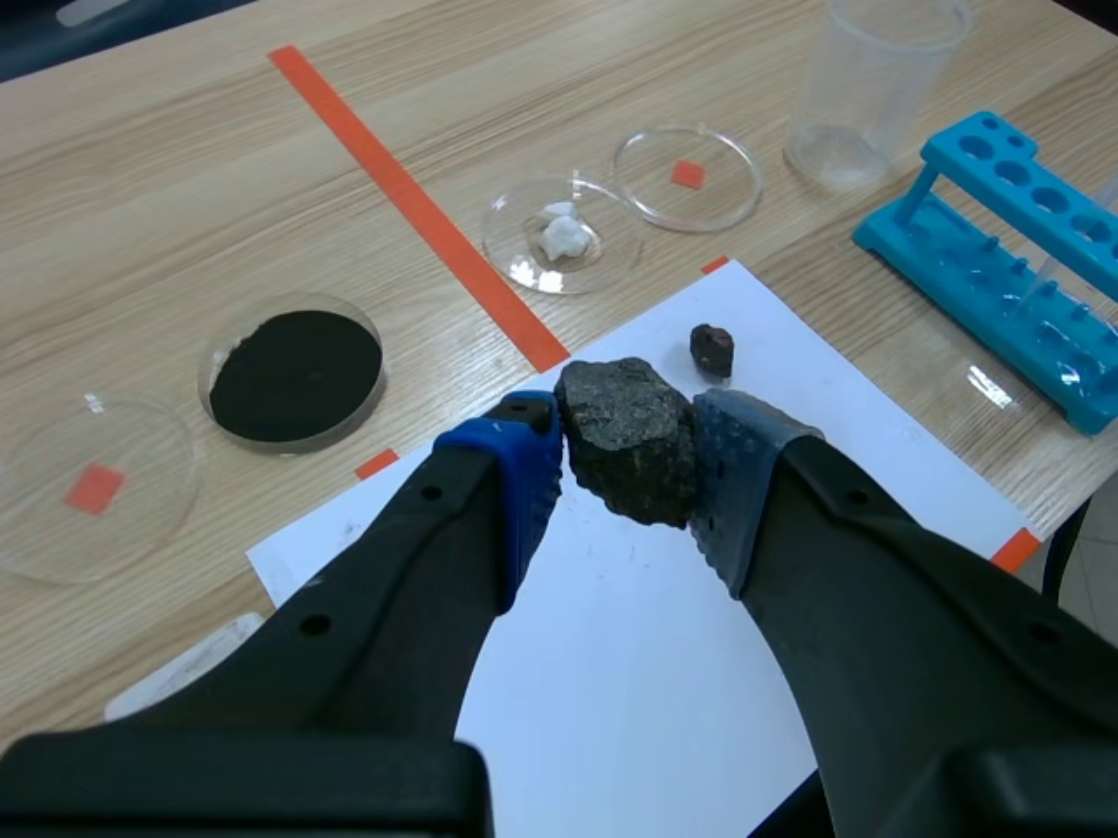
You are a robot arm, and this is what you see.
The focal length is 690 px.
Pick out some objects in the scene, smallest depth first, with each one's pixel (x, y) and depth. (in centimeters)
- white plastic object: [187, 667], 25.2 cm
- white paper sheet: [622, 692], 26.8 cm
- clear petri dish lid: [105, 482], 30.0 cm
- black powder: [299, 374], 32.9 cm
- blue test tube rack: [1054, 339], 35.1 cm
- clear plastic cup: [874, 65], 35.5 cm
- white chunk: [565, 236], 37.1 cm
- white chunk: [552, 212], 38.0 cm
- petri dish: [512, 226], 38.9 cm
- clear petri dish lid: [680, 178], 41.7 cm

